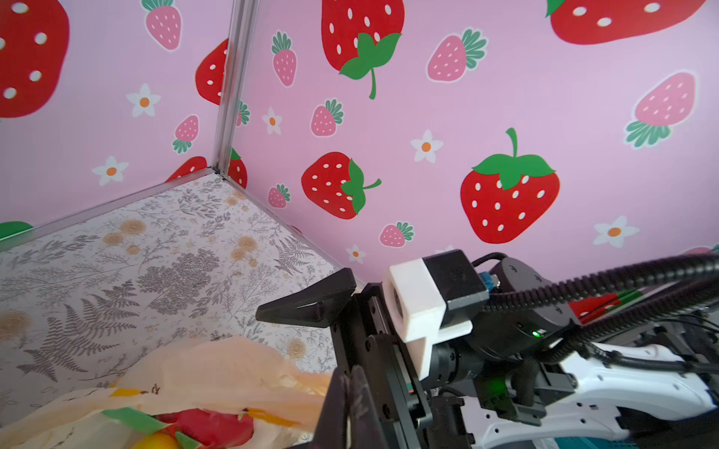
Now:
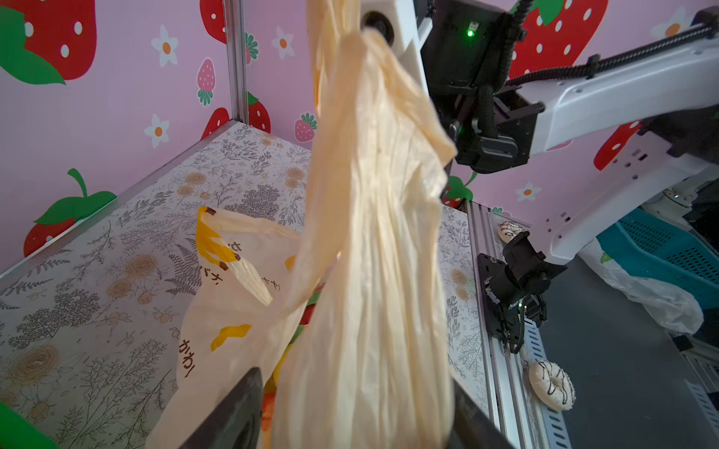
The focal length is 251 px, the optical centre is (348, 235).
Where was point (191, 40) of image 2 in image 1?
[177, 98]
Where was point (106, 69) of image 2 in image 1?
[60, 112]
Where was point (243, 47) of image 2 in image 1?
[236, 111]
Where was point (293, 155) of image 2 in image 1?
[254, 221]
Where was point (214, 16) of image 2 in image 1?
[210, 82]
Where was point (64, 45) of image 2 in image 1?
[10, 88]
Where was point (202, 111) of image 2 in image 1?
[174, 158]
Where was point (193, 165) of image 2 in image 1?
[138, 211]
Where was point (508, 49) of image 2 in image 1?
moved
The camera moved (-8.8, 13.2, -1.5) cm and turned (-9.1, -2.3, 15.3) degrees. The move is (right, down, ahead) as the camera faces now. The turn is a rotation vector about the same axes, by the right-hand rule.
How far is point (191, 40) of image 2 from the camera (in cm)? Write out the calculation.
Match in image 1: (177, 98)
Lens distortion: small, but non-square pixels can throw off triangulation
Estimated depth ~ 53.3 cm
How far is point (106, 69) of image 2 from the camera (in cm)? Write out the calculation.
Match in image 1: (60, 112)
Lens distortion: small, but non-square pixels can throw off triangulation
Estimated depth ~ 40.3 cm
